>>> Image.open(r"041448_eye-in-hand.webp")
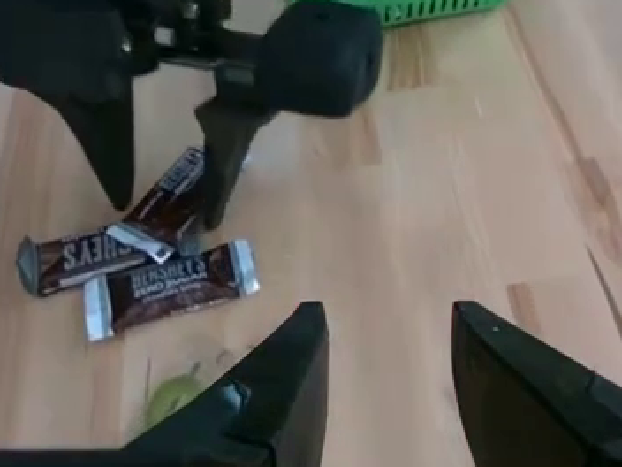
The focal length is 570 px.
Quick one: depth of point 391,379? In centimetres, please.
24.7 centimetres
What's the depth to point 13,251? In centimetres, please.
29.9 centimetres
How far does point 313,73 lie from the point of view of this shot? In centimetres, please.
21.2 centimetres
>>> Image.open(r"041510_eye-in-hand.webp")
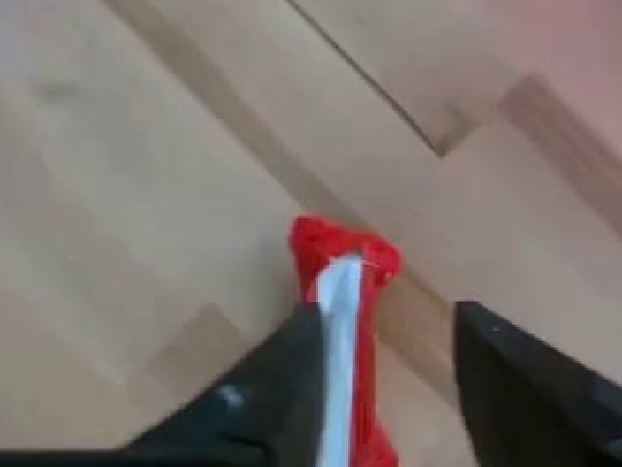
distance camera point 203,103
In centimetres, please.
19.7 centimetres
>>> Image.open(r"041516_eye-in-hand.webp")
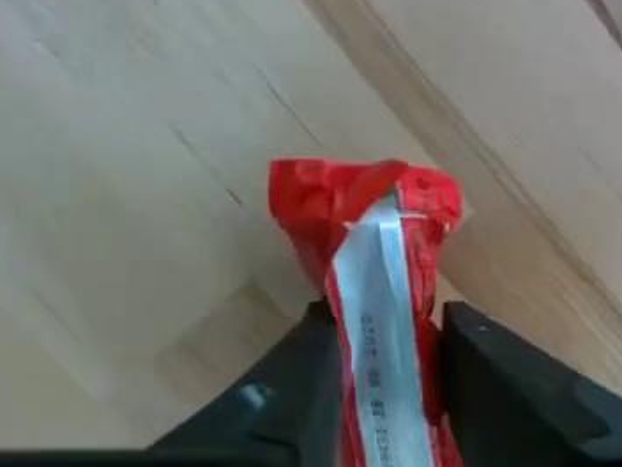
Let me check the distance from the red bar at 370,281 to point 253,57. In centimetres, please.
5.4 centimetres
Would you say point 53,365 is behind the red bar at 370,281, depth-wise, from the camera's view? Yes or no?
yes
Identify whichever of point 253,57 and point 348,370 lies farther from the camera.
point 253,57
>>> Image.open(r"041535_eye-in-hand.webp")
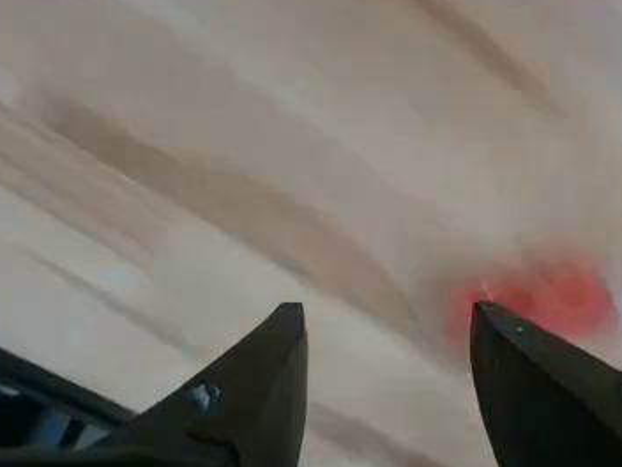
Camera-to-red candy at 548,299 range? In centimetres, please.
16.5 centimetres
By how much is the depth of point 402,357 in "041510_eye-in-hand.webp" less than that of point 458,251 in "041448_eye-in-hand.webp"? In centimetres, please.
8.2 centimetres
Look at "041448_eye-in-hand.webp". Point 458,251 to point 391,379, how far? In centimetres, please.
7.0 centimetres
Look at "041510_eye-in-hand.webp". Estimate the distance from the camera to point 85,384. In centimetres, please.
20.0 centimetres
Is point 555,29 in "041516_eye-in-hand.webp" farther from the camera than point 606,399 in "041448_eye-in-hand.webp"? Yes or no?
yes
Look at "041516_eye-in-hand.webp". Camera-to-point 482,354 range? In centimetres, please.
8.1 centimetres
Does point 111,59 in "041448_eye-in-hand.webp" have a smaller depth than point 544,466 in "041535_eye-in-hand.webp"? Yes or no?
no
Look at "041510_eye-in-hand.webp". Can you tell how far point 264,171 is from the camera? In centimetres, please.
19.5 centimetres
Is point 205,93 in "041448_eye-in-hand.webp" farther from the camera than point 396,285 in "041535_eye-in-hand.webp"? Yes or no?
yes
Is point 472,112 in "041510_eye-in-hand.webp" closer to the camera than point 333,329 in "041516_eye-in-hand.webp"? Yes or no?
no
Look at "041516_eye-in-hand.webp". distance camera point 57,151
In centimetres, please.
12.2 centimetres
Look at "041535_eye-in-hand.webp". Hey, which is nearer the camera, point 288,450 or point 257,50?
point 288,450
